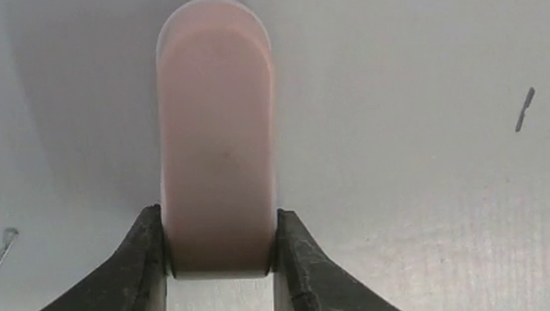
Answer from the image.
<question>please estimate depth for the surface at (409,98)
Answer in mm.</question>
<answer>156 mm</answer>
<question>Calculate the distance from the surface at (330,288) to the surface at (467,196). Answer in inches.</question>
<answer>3.3 in</answer>
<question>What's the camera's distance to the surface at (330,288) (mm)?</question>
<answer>93 mm</answer>
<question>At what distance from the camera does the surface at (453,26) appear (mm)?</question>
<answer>153 mm</answer>
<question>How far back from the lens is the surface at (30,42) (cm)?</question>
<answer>14.0 cm</answer>
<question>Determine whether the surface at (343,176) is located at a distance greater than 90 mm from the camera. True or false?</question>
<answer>true</answer>
